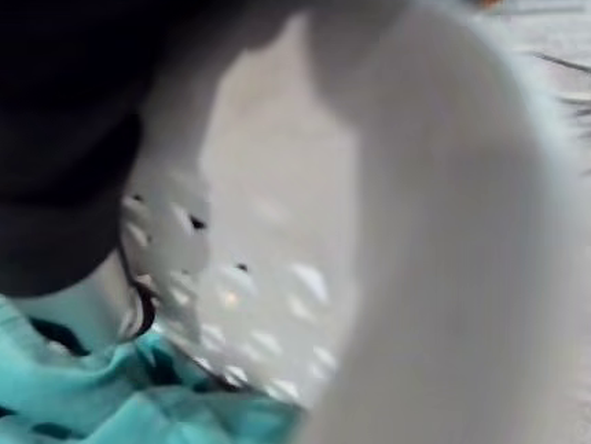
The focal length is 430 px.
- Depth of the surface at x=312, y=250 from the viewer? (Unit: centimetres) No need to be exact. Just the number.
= 9
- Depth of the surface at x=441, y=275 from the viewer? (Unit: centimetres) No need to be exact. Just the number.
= 7
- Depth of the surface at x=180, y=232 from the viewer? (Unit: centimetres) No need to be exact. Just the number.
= 11
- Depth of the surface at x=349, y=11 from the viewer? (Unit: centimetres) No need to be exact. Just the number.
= 7
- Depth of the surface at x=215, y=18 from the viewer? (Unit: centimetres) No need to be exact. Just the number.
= 7
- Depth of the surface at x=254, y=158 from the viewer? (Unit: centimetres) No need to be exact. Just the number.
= 9
